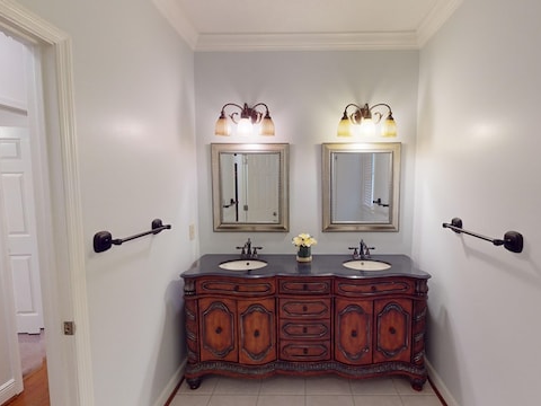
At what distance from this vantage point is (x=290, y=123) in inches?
95.5

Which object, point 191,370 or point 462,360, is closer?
point 462,360

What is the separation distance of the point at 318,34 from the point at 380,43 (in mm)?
508

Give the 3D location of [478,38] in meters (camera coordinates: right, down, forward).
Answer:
(1.14, -0.90, 1.45)

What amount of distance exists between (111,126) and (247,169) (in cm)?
117

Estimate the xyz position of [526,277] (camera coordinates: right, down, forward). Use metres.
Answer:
(1.09, 0.32, 1.11)

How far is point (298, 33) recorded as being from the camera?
7.43 ft

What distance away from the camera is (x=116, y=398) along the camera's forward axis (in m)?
1.53

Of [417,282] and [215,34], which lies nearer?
[417,282]

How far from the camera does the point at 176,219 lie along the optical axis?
2218mm

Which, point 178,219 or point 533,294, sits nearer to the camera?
point 533,294

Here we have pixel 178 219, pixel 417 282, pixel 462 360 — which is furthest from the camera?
pixel 178 219

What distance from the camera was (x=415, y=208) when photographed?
2.33m

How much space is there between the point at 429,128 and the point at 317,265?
4.46ft

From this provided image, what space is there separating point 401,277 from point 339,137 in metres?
1.20

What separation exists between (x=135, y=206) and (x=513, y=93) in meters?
1.98

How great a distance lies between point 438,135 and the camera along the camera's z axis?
1930mm

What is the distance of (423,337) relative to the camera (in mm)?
1949

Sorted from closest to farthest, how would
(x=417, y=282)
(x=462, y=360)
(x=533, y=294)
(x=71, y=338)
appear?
1. (x=533, y=294)
2. (x=71, y=338)
3. (x=462, y=360)
4. (x=417, y=282)

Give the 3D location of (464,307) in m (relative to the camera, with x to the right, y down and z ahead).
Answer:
(1.17, 0.63, 1.61)

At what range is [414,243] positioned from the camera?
235cm

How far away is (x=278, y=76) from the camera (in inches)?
94.5

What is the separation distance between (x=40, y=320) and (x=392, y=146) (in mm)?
3714
